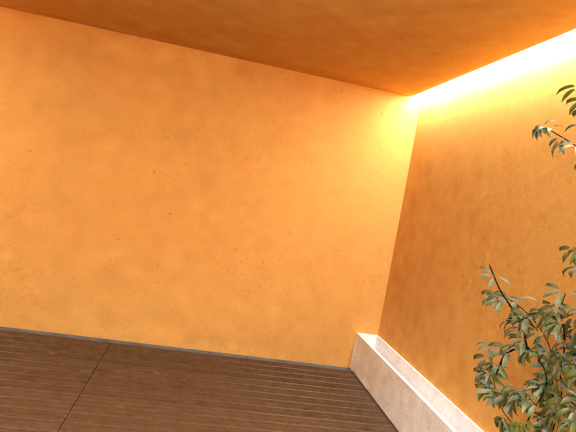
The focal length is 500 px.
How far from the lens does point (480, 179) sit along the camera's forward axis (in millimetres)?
3927

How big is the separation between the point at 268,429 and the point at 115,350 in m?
1.83

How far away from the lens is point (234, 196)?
511 cm

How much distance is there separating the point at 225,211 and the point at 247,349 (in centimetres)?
147

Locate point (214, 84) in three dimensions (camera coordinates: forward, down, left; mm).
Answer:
(4999, -1322, 736)

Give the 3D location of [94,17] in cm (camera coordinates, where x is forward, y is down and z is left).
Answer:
(447, -178, 174)

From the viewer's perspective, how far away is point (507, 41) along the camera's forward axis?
3.32 metres

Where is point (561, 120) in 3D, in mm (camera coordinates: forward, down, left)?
(3116, -596, -1710)

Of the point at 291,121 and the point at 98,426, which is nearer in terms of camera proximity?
the point at 98,426

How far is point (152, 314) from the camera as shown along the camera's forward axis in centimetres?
506

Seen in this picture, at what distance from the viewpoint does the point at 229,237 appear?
5.13 meters

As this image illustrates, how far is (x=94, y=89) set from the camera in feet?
15.8

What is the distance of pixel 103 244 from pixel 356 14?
324cm

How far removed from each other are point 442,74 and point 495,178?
1138 mm

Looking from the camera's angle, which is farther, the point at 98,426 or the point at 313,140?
the point at 313,140

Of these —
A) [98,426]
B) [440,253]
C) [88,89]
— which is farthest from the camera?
[88,89]

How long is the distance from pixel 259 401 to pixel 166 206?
2.10 m

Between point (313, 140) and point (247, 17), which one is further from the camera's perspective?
point (313, 140)

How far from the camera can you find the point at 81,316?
4.95m

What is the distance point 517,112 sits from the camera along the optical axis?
141 inches

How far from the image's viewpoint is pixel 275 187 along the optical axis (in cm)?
517

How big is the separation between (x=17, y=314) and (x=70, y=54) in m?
2.56

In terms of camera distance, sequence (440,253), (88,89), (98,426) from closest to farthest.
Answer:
(98,426)
(440,253)
(88,89)
